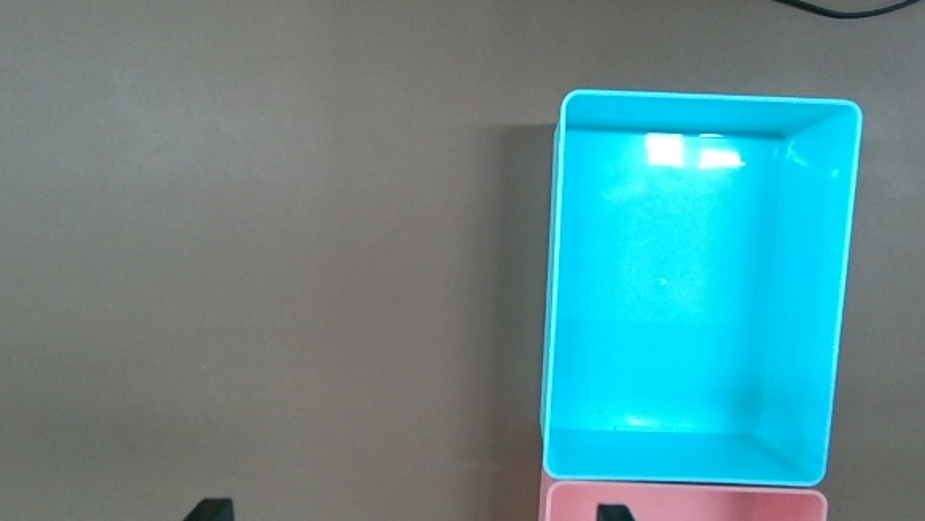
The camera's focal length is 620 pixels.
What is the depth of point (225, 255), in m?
0.599
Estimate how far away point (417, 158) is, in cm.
58.9
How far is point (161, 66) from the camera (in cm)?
58.1
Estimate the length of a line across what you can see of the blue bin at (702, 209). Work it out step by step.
Physical size ≈ 32.3 cm
Opposite edges: (690, 480), (709, 96)
Size in the image = √((709 - 690)² + (480 - 96)²) = 384 px
